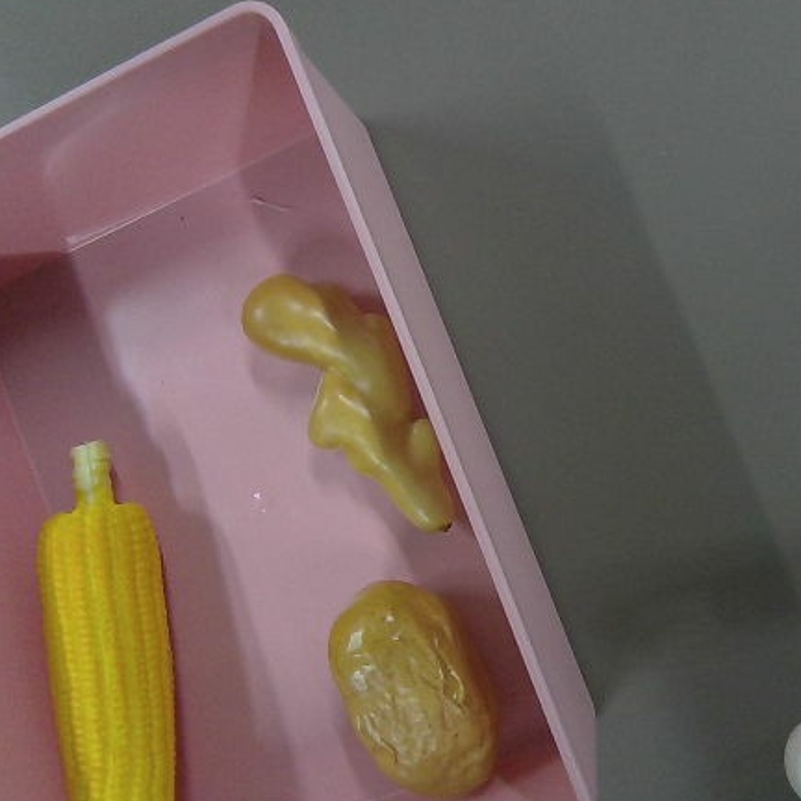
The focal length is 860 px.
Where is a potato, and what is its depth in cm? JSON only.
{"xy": [408, 672], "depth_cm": 34.3}
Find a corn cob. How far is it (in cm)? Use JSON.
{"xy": [106, 636], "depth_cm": 37.3}
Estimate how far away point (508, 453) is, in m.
0.39
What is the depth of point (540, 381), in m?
0.39
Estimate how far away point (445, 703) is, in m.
0.34
